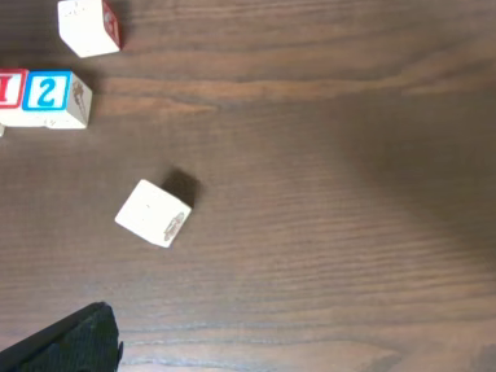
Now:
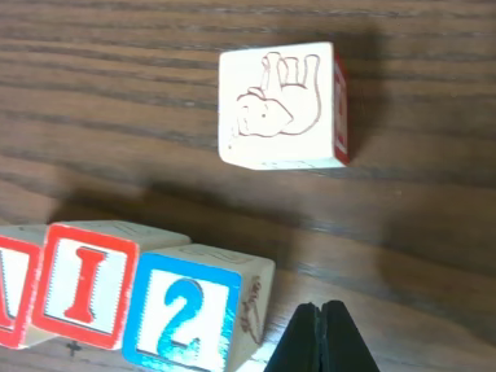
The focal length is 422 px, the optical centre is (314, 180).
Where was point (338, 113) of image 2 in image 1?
[107, 20]
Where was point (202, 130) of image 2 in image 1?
[54, 47]
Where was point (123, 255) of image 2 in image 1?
[20, 75]
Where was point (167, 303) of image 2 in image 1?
[40, 87]
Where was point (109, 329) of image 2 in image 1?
[15, 103]
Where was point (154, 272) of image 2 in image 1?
[34, 77]
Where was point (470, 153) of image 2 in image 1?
[169, 40]
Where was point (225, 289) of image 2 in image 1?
[65, 78]
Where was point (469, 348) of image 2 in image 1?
[175, 107]
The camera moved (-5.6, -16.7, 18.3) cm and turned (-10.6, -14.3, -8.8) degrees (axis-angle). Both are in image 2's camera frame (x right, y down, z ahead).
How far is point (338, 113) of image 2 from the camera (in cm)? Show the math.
Same point in image 1: (107, 20)
Lens distortion: small
With the camera's turn undone = (107, 20) rotated by (10.6, 14.3, 8.8) degrees = (245, -83)
Parallax in y = -83 - 113 = -196 px
Pixels from centre = -83 - 180 = -263 px
Depth = (focal length * move down - pixels from centre * move ahead) / parallax = (422 * (-16.7) - (-263) * 18.3) / (-196) = (-7047.4 - (-4812.9)) / (-196) = -2234.5 / (-196) = 11.4 cm
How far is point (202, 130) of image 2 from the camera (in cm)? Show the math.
Same point in image 1: (54, 47)
Lens distortion: small
With the camera's turn undone = (54, 47) rotated by (10.6, 14.3, 8.8) degrees = (195, -55)
Parallax in y = -55 - 130 = -185 px
Pixels from centre = -55 - 180 = -235 px
Depth = (focal length * move down - pixels from centre * move ahead) / parallax = (422 * (-16.7) - (-235) * 18.3) / (-185) = (-7047.4 - (-4300.5)) / (-185) = -2746.9 / (-185) = 14.8 cm
